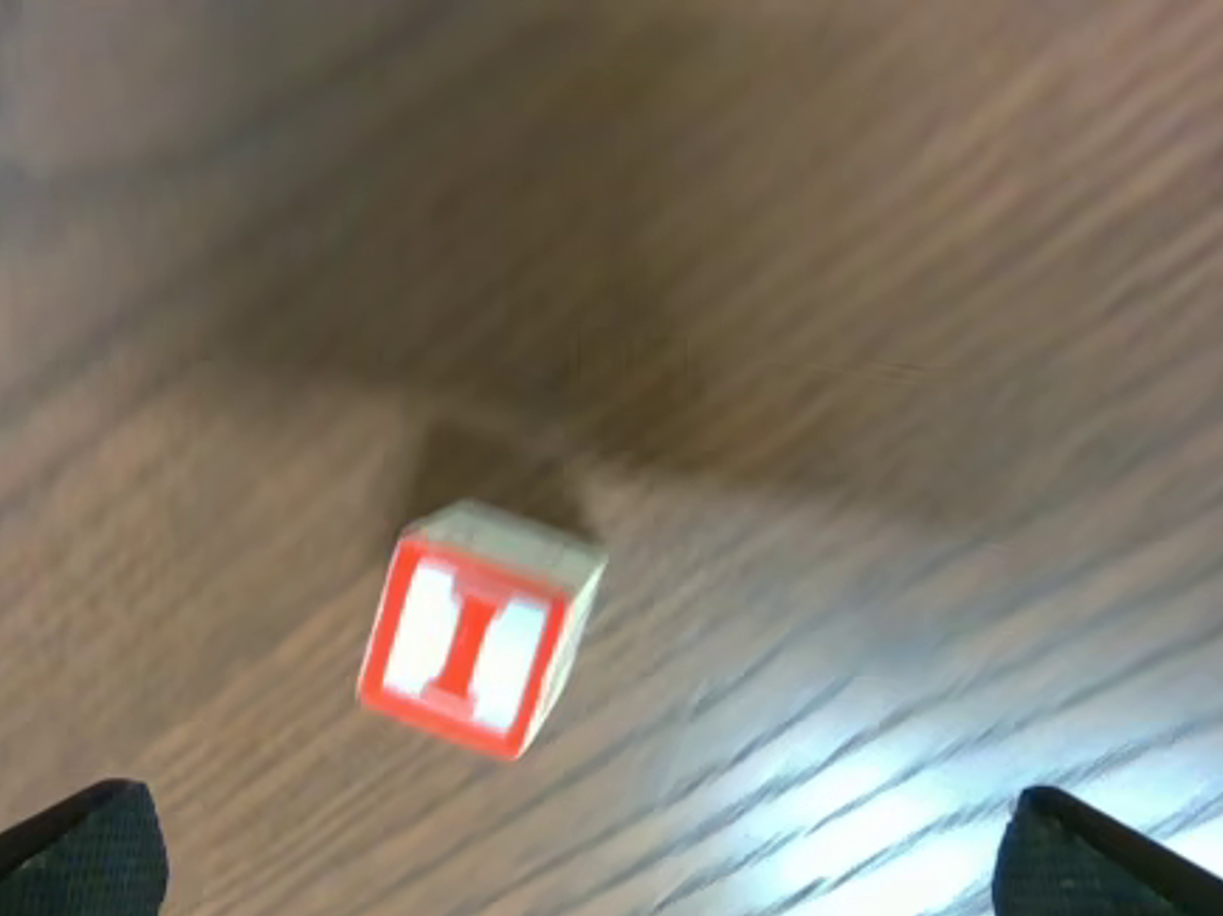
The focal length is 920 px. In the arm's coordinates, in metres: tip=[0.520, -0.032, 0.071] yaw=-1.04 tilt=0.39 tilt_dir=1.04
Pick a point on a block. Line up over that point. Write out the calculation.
Block: at (491, 576)
Spot straight below the gripper: (648, 643)
Offset right in the image ≈ -0.022 m
Offset up in the image ≈ 0.018 m
Image right, in the arm's axes = (cos(yaw), sin(yaw)) = (cos(-1.04), sin(-1.04)) = (0.506, -0.862)
Image up, in the arm's axes = (-sin(yaw), cos(yaw)) = (0.862, 0.506)
Move = offset right * image right + offset up * image up = -0.022 * (0.506, -0.862) + 0.018 * (0.862, 0.506) = (0.004, 0.028) m
Target = tip + move = (0.520, -0.032) + (0.004, 0.028) = (0.524, -0.004) m
Distance to move = sqrt(0.004^2 + 0.028^2) = 0.028 m
Lined up before the move (within 0.02 m)? 0.028 >= 0.02, so no
